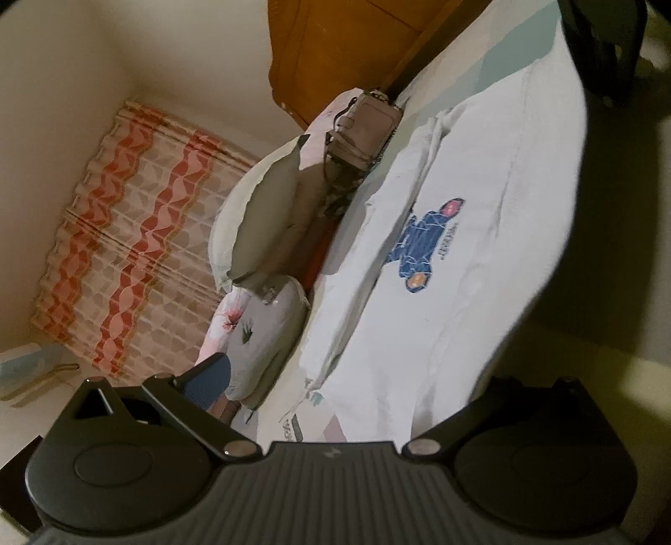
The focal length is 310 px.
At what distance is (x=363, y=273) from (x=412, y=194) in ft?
0.393

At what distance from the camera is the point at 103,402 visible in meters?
0.069

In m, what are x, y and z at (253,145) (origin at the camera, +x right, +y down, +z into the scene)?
(-0.687, -1.203, 2.466)

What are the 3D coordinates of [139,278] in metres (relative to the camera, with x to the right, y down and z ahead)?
(-1.635, -0.045, 2.279)

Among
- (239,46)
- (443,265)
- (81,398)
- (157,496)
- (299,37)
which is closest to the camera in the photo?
(157,496)

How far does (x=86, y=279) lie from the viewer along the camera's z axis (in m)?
2.156

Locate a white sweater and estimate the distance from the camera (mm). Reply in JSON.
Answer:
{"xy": [453, 260], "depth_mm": 237}

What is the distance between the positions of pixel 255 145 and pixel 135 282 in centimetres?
156.6

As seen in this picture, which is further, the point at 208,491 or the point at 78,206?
the point at 78,206

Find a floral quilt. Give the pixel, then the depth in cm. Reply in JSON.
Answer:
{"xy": [227, 319], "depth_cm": 87.8}

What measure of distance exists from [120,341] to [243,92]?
227.5 cm

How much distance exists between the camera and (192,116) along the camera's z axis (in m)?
2.316

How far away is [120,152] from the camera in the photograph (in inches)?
84.91

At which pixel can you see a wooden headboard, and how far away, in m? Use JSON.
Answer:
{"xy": [344, 55], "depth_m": 0.933}

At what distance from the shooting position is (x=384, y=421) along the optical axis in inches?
8.43

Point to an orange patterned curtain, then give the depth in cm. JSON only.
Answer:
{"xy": [139, 252], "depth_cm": 226.9}

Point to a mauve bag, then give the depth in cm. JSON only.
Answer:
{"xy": [365, 134], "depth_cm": 75.5}

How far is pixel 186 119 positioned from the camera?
2.301 meters

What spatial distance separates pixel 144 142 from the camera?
2.201 metres

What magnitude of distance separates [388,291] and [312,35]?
1.140 m

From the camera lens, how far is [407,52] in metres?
0.752

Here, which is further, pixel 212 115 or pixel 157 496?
pixel 212 115
